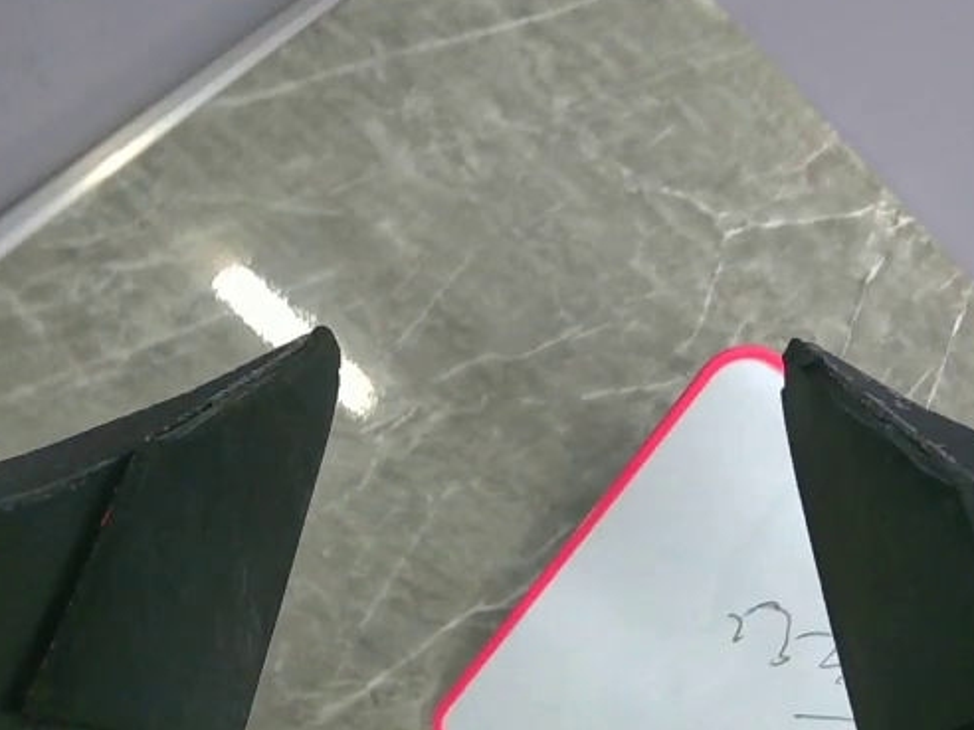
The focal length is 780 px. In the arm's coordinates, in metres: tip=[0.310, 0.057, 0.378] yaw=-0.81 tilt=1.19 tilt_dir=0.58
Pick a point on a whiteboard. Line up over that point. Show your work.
Whiteboard: at (678, 614)
Spot straight below the gripper: (335, 433)
Error right in the image ≈ 0.176 m
Error up in the image ≈ -0.094 m
Image right, in the arm's axes = (cos(yaw), sin(yaw)) = (cos(-0.81), sin(-0.81)) = (0.689, -0.724)
Image up, in the arm's axes = (-sin(yaw), cos(yaw)) = (0.724, 0.689)
Move = error right × image right + error up × image up = 0.176 × (0.689, -0.724) + (-0.094) × (0.724, 0.689) = (0.053, -0.192) m
Goal = tip + move = (0.310, 0.057) + (0.053, -0.192) = (0.363, -0.135) m
Distance to move = √(0.053² + (-0.192)²) = 0.199 m
Lined up before moving (within 0.02 m)? 0.199 ≥ 0.02, so no
